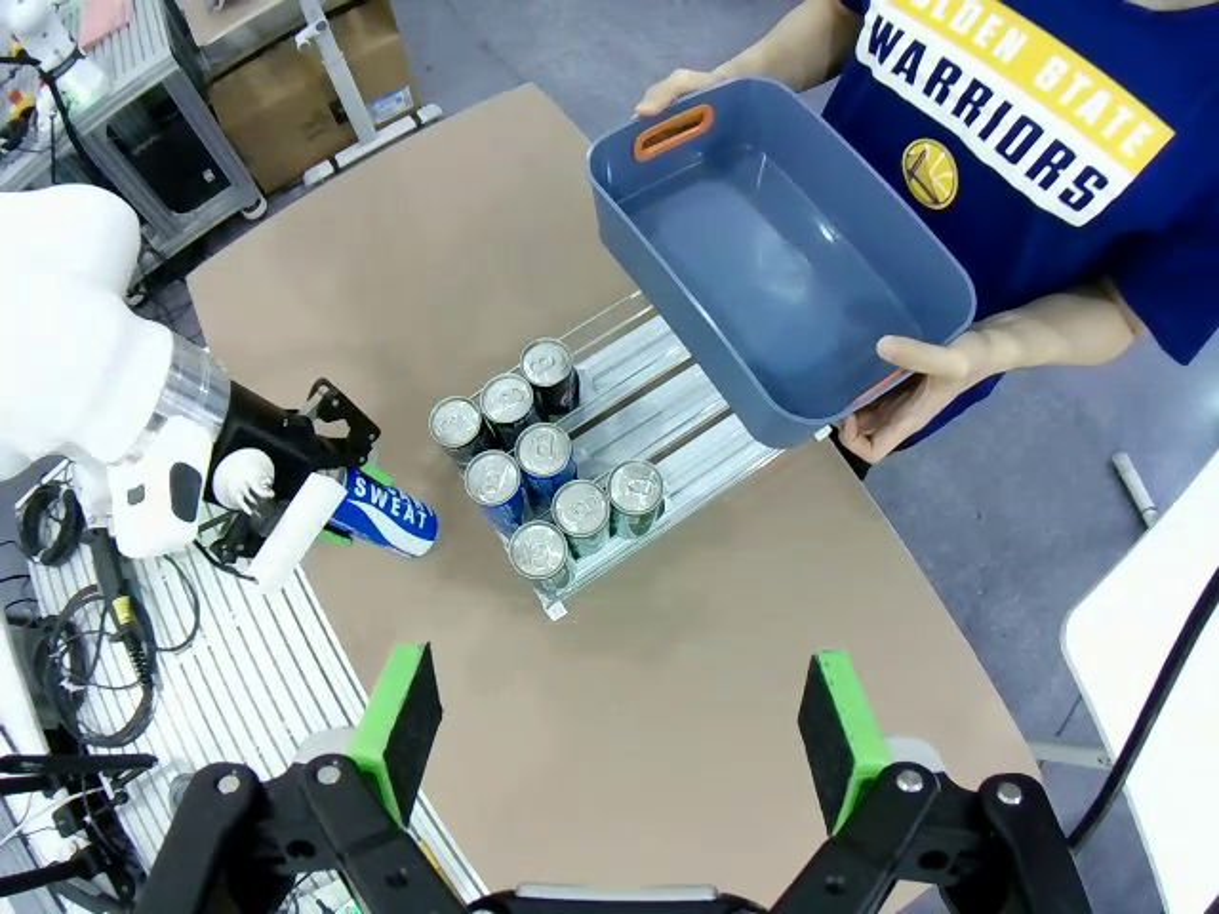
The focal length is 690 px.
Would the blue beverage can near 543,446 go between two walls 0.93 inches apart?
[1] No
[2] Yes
1
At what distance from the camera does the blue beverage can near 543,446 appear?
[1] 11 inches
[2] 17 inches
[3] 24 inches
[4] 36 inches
3
